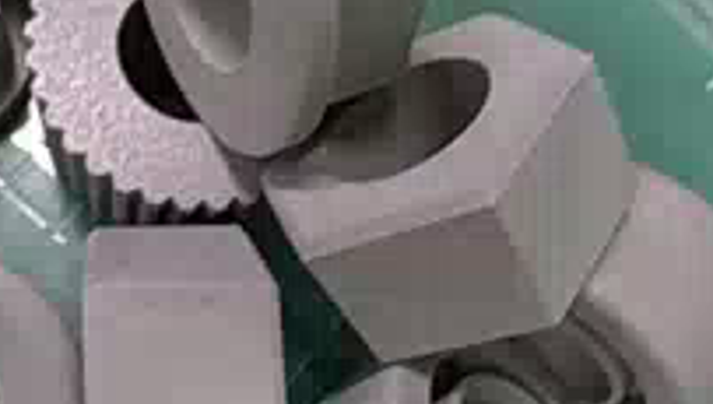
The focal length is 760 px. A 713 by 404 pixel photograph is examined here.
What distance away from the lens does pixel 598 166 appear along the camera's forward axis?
0.651ft

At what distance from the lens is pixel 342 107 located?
0.230 meters

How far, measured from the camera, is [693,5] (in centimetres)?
20.4

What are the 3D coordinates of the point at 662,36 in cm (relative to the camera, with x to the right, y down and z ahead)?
(8.0, -4.3, 21.2)

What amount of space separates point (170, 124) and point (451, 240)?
0.342 feet

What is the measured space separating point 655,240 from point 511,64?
0.214 feet

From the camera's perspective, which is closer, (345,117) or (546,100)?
(546,100)

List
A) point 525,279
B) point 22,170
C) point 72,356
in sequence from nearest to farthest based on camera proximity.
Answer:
point 525,279 → point 72,356 → point 22,170

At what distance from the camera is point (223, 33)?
22.7 cm

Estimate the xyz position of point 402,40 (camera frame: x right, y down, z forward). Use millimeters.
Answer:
(11, -42, 204)

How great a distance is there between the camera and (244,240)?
227mm

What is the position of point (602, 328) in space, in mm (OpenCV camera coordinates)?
(69, 36, 218)

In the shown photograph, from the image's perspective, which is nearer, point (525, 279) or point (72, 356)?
point (525, 279)

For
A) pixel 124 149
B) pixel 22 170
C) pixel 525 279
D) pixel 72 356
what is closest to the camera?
pixel 525 279

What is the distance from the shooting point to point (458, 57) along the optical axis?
218 mm

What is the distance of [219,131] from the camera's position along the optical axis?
0.764 ft

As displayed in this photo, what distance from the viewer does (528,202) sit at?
179 mm

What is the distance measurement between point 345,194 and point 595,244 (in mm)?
66

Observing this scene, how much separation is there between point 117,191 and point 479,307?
0.114 metres

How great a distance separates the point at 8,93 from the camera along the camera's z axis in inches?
10.62

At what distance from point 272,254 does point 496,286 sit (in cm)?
11.9

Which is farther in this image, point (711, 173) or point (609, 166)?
point (711, 173)

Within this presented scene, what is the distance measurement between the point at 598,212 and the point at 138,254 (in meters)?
0.123
